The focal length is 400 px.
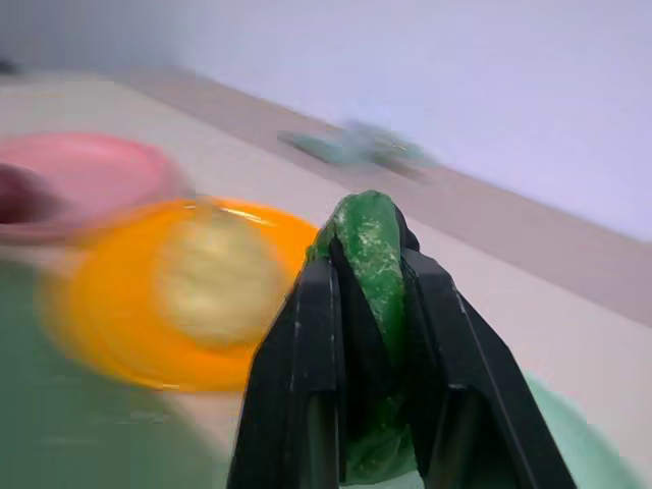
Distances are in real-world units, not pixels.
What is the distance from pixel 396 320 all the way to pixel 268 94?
2.367 ft

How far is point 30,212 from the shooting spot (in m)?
0.318

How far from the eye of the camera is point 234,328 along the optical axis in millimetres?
232

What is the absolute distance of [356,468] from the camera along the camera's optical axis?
0.072 m

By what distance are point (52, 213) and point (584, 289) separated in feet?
1.540

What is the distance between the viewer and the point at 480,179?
1.842ft

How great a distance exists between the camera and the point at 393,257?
0.078 metres

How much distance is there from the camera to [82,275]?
0.872ft

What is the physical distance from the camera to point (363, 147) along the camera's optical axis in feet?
1.813

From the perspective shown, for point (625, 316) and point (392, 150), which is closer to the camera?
point (625, 316)

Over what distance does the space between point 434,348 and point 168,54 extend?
931mm

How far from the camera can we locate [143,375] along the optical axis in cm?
20.8

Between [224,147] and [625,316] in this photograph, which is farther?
[224,147]

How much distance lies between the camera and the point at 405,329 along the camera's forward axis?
2.72 inches

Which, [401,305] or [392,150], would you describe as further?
[392,150]

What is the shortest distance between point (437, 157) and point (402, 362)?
0.556 m

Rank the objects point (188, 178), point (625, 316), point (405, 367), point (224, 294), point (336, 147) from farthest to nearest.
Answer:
point (336, 147)
point (188, 178)
point (625, 316)
point (224, 294)
point (405, 367)

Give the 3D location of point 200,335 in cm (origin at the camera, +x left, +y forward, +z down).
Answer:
(6.9, 22.8, 5.2)

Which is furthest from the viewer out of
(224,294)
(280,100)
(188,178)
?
(280,100)

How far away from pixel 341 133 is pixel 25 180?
379 millimetres

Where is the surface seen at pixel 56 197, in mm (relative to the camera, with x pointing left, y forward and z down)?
(236, 354, -41)

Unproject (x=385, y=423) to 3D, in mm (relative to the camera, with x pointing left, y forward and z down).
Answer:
(-11, 68, 30)

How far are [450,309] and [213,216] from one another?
180mm
